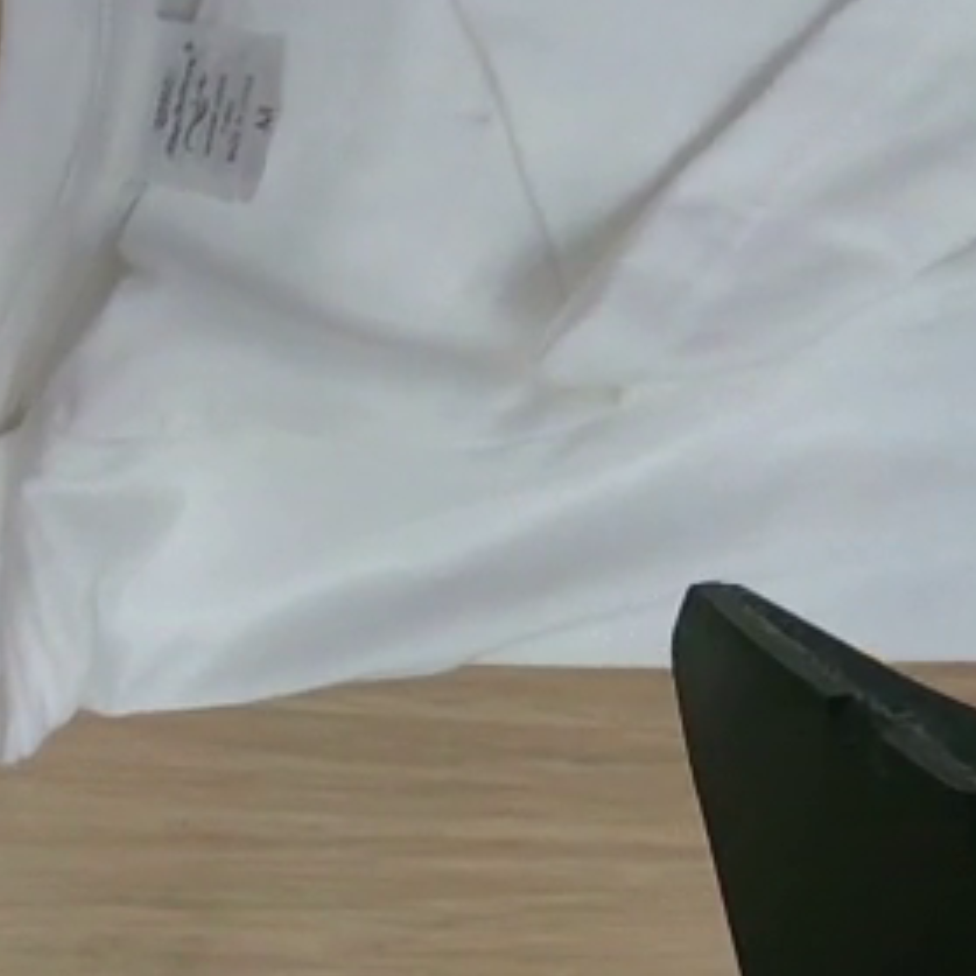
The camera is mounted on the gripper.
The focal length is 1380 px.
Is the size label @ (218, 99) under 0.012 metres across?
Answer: No.
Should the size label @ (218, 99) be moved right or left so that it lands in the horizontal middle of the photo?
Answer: Right.
